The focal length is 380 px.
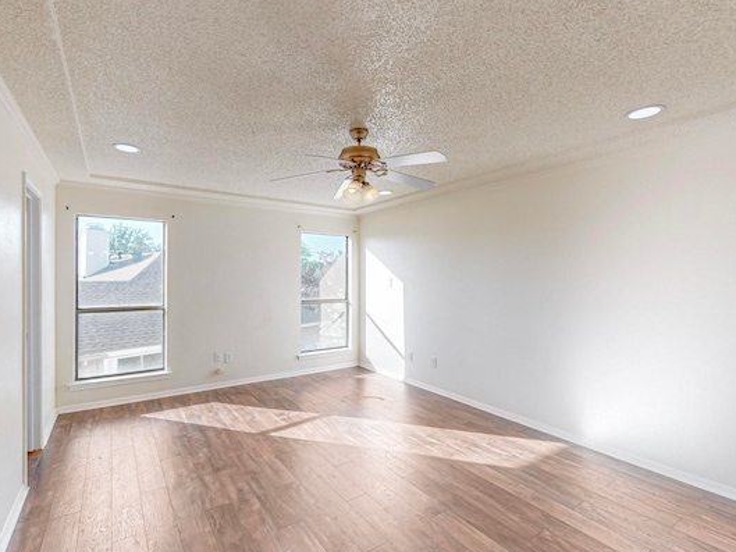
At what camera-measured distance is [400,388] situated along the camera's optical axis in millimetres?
4991

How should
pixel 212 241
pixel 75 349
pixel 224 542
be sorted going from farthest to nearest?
pixel 212 241 → pixel 75 349 → pixel 224 542

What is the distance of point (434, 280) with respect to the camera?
484 centimetres

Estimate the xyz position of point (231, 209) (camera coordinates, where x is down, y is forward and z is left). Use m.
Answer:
(-0.89, 5.08, 1.81)

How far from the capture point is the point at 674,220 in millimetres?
2793

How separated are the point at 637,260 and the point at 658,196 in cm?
51

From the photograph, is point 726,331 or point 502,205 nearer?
point 726,331

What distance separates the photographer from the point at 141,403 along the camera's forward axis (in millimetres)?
4360

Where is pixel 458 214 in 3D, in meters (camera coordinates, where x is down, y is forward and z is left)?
(-0.73, 4.53, -1.09)

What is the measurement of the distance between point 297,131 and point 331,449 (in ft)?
8.48

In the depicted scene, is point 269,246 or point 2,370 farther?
point 269,246

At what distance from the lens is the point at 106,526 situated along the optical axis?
224 cm

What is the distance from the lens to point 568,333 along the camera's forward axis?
3458mm

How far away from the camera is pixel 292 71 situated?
196 cm

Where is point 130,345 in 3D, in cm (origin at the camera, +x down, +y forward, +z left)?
(82, 449, 279)

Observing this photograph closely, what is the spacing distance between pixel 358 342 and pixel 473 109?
451 cm

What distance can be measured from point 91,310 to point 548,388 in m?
4.89

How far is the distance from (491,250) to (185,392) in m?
4.06

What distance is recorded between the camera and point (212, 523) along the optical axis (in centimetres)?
227

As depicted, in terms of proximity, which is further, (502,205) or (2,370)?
(502,205)

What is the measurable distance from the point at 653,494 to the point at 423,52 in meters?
3.14

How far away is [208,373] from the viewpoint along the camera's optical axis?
4903mm

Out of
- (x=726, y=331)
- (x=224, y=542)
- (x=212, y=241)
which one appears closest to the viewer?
(x=224, y=542)
